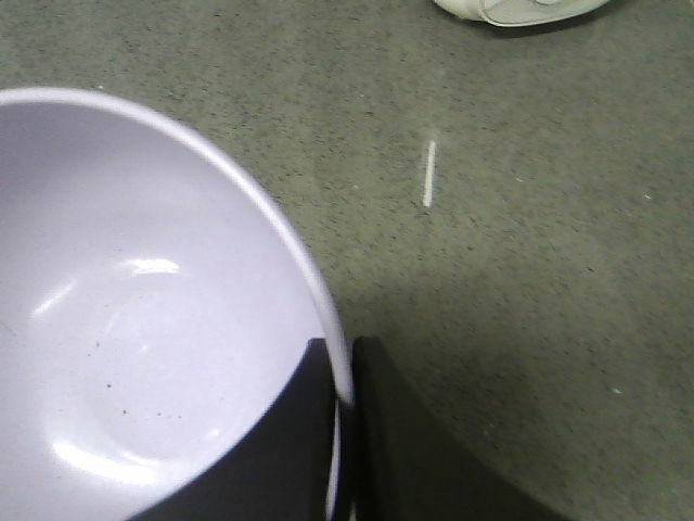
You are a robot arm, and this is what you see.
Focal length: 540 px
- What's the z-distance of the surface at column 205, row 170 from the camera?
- around 14 centimetres
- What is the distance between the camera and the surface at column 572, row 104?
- around 50 centimetres
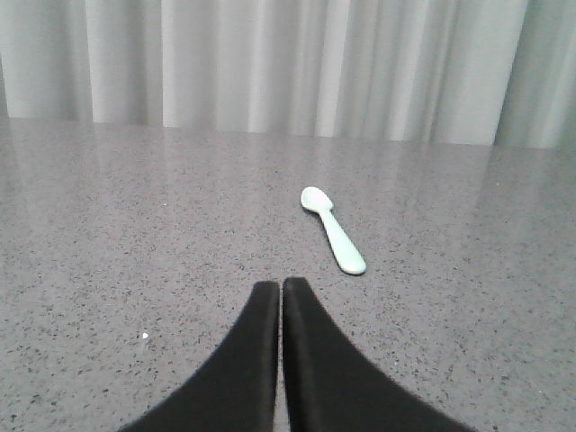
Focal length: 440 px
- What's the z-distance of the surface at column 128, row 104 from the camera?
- around 76 centimetres
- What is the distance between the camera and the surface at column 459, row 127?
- around 78 centimetres
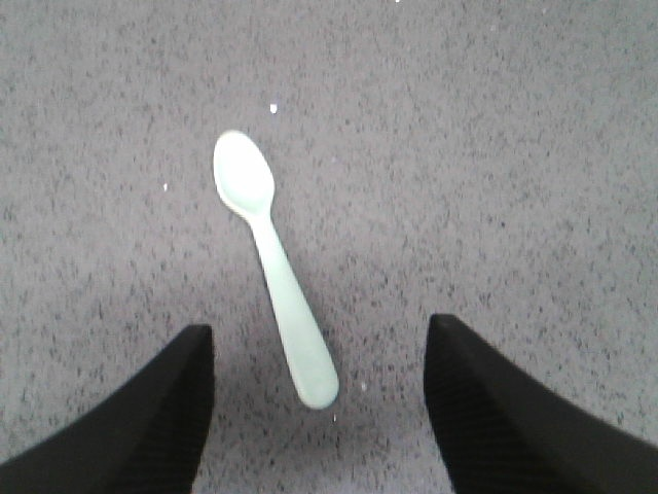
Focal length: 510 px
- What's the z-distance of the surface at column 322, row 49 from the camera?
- around 35 centimetres
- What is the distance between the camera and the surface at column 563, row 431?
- around 7 centimetres
